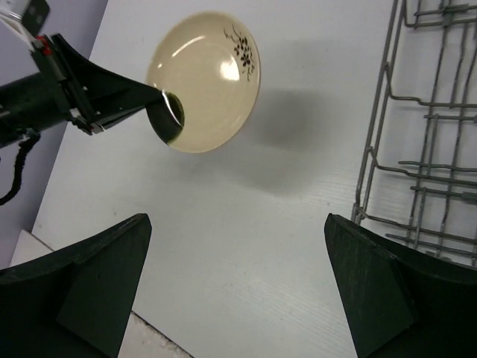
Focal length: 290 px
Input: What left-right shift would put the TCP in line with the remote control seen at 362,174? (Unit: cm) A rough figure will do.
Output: No remote control in this image
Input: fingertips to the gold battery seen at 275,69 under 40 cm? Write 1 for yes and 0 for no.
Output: Not in view
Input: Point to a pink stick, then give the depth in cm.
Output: No pink stick in view
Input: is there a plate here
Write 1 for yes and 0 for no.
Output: 1
